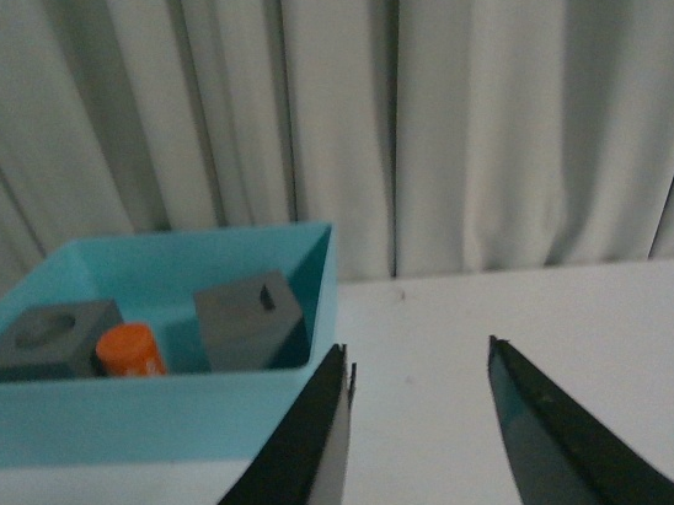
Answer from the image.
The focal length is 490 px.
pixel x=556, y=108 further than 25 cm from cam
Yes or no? yes
